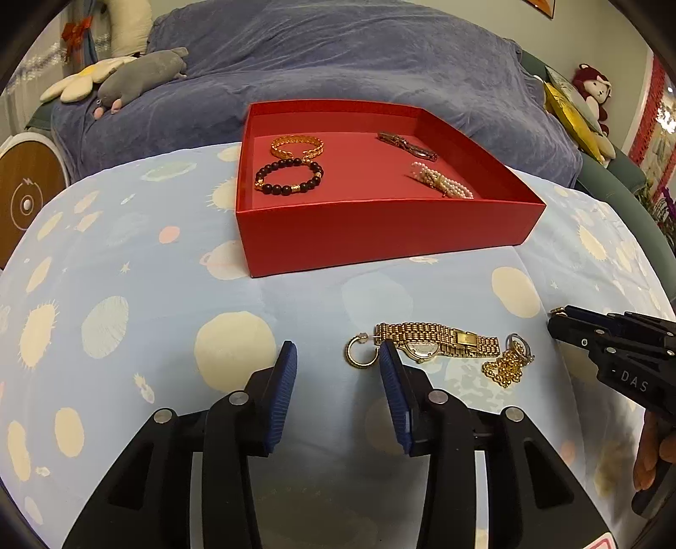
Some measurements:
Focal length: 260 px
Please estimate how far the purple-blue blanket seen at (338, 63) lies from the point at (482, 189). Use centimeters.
92.7

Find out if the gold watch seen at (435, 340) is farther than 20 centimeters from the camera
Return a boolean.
False

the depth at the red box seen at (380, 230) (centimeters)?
14.8

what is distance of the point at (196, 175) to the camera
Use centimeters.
22.7

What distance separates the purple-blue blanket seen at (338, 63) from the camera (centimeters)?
75.5

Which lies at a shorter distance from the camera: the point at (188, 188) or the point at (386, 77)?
point at (188, 188)

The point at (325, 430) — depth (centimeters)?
10.6

